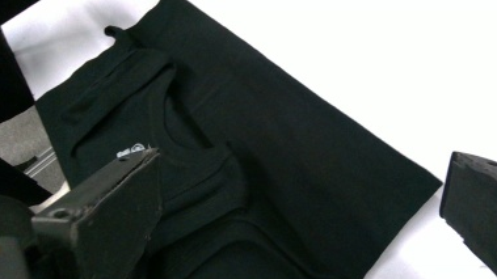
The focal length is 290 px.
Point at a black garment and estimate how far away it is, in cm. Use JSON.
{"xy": [293, 194], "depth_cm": 19.8}
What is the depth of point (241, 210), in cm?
18.0
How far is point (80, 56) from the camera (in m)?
0.349
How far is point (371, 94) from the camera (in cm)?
22.4
